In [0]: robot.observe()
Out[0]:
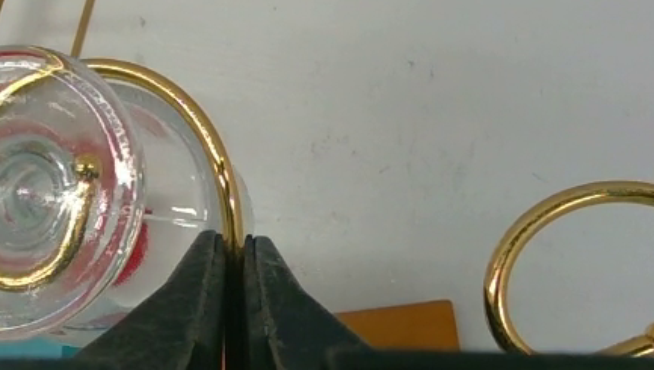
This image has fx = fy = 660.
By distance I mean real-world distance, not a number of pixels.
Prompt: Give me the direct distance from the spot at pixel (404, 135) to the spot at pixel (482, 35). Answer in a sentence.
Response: The spot at pixel (404, 135) and the spot at pixel (482, 35) sit about 9.9 centimeters from each other.

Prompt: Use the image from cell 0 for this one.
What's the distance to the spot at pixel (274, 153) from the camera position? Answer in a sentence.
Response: Looking through the camera, the spot at pixel (274, 153) is about 48.3 centimeters away.

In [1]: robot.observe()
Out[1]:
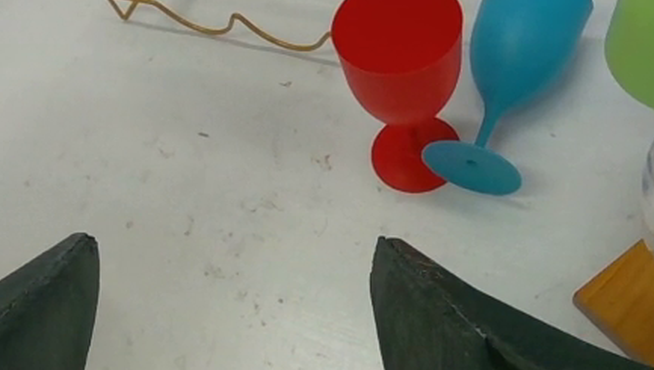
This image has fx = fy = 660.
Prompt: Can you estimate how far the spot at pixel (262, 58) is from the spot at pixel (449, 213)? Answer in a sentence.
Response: Taking depth into account, the spot at pixel (449, 213) and the spot at pixel (262, 58) are 24.6 centimeters apart.

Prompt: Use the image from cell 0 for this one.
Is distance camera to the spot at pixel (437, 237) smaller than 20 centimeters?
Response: No.

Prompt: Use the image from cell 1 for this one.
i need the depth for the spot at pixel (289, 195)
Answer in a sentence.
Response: The camera is separated from the spot at pixel (289, 195) by 57.4 centimeters.

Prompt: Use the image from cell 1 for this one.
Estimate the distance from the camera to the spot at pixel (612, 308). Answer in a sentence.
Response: Measured from the camera, the spot at pixel (612, 308) is 46.5 centimeters away.

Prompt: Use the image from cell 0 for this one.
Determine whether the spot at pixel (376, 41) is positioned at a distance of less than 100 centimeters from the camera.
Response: Yes.

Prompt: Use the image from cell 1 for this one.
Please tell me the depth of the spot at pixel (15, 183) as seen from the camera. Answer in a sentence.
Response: As far as I can tell, the spot at pixel (15, 183) is 64.3 centimeters from the camera.

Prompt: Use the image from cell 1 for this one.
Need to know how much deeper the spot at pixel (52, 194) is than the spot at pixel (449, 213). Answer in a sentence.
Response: How much farther the spot at pixel (52, 194) is than the spot at pixel (449, 213) from the camera: 9.0 centimeters.

